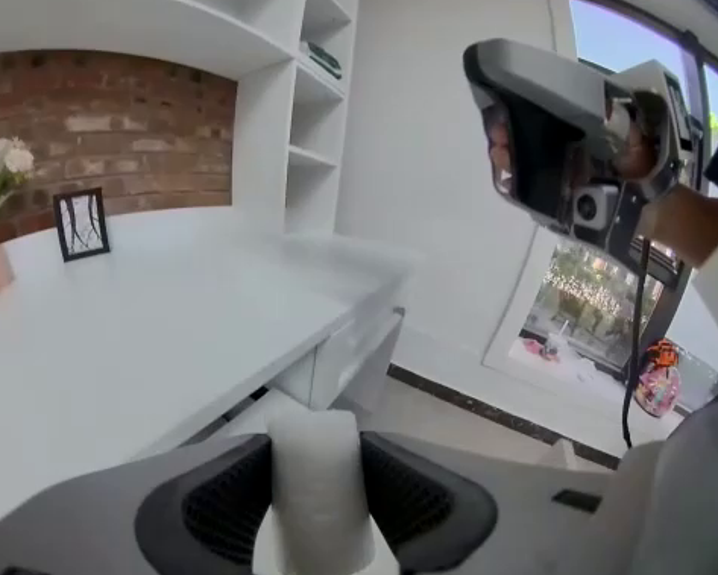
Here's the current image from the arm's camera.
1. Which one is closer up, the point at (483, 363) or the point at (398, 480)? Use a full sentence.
In the comparison between the point at (483, 363) and the point at (398, 480), the closer to the camera is the point at (398, 480).
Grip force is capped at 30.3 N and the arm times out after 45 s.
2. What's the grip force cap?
30.3 N
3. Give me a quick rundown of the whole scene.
A gripper with dark pads is in the foreground with a white cylindrical object between them, next to a white desk. Behind the desk are white shelves and a brick wall with a small black picture frame in front of it. On the right, a hand holds up another grey and black device near some windows.
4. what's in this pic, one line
A wrist or hand-held gripper view of a room with a white desk, white shelving, a brick wall and a second handheld device by the windows.
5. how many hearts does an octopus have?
Three
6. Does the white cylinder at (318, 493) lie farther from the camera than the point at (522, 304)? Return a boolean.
False
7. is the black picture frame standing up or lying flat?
It's standing upright.
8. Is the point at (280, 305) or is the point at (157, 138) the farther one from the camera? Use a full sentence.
Between the point at (280, 305) and the point at (157, 138), the greater distance from the camera belongs to the point at (157, 138).
